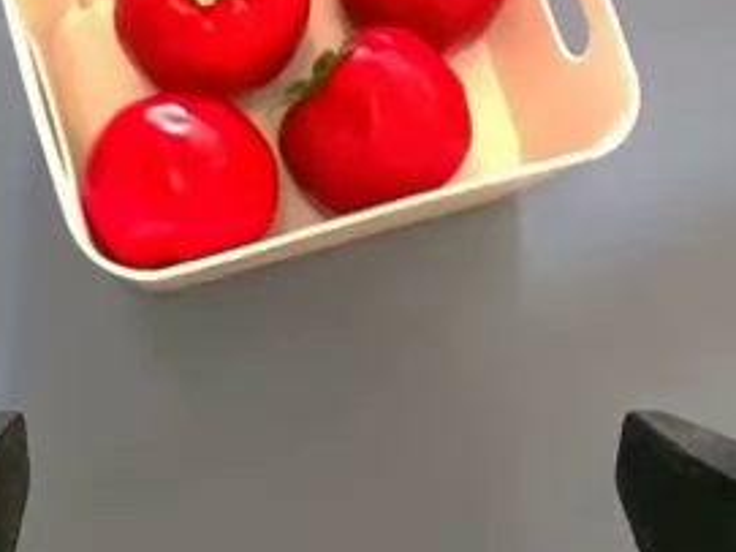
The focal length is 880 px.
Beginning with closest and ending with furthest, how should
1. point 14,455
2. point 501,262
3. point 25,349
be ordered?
point 14,455
point 25,349
point 501,262

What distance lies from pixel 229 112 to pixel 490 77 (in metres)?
0.113

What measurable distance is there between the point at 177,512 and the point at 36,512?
0.054 meters

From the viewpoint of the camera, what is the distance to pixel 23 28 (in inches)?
10.82

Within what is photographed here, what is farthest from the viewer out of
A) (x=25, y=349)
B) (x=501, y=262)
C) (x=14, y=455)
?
(x=501, y=262)

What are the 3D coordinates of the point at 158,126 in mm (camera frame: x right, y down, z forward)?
(-70, -50, 291)

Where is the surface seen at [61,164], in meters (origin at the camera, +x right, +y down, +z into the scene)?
(-0.097, -0.035, 0.272)

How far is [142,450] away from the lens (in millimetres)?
333

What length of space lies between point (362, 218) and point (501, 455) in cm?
13.3

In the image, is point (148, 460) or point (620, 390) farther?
point (620, 390)

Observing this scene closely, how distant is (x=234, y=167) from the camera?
11.59 inches

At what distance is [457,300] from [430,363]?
0.094 feet

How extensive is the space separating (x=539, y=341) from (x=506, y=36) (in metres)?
0.123

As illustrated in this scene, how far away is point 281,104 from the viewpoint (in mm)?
336

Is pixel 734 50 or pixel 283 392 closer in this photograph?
pixel 283 392

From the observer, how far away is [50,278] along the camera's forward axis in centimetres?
33.6

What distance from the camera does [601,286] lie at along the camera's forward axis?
38.7 centimetres

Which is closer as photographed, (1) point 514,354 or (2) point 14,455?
(2) point 14,455

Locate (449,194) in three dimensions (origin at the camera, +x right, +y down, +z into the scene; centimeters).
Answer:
(2.6, -2.6, 29.5)

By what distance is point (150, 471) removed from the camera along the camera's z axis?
0.332 metres

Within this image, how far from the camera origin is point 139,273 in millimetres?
269

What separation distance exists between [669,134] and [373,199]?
6.44 inches

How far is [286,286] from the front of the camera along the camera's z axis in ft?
1.169
